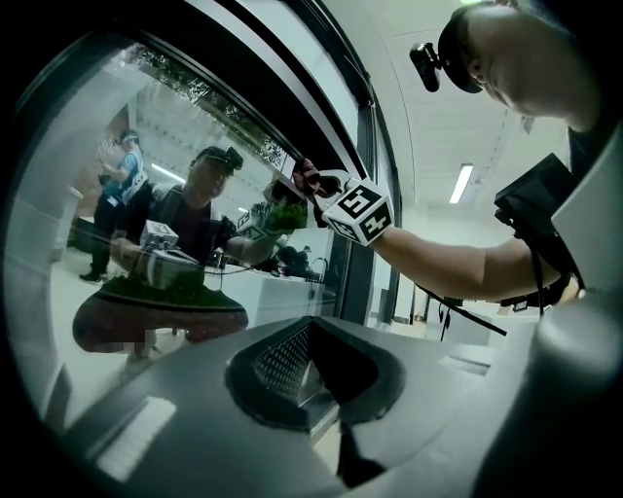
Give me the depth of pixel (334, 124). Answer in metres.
0.300 metres
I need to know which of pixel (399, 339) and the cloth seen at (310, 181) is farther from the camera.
the cloth seen at (310, 181)
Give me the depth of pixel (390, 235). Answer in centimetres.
24.5 centimetres
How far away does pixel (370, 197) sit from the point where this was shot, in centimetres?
18.5 centimetres
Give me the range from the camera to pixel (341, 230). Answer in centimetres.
22.9 centimetres
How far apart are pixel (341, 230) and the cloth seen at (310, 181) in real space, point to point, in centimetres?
11.6 centimetres
